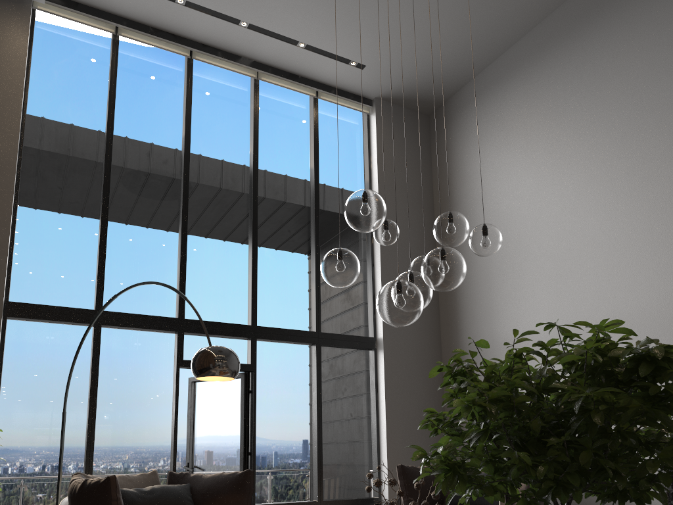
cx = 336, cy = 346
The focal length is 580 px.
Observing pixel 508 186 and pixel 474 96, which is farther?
pixel 474 96

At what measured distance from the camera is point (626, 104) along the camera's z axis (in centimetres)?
568

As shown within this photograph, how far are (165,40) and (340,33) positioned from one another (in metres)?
2.07

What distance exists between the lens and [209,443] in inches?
269

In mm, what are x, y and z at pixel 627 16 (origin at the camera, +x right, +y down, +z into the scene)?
(2912, -3297, 5748)

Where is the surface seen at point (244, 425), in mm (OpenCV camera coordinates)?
(-1055, 908, 6621)

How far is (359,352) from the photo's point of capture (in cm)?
758

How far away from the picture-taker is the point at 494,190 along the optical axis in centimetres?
723

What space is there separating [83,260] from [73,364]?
1699 millimetres

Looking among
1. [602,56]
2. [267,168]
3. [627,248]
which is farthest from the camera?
[267,168]

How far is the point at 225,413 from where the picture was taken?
22.3 ft

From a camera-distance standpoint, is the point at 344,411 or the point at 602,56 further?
the point at 344,411

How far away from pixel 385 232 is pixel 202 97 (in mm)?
4707

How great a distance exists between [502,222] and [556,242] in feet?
3.06

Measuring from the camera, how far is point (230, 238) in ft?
22.9

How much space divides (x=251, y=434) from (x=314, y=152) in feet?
12.5

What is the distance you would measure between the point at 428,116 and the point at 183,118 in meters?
3.68

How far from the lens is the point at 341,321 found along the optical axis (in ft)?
24.7

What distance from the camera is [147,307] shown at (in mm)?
6341

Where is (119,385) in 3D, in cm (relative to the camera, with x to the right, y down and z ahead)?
(-229, 41, 605)

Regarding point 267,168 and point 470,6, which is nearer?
point 470,6

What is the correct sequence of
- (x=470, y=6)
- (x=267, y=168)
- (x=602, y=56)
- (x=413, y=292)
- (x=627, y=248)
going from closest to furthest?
1. (x=413, y=292)
2. (x=627, y=248)
3. (x=602, y=56)
4. (x=470, y=6)
5. (x=267, y=168)

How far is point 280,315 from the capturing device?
280 inches
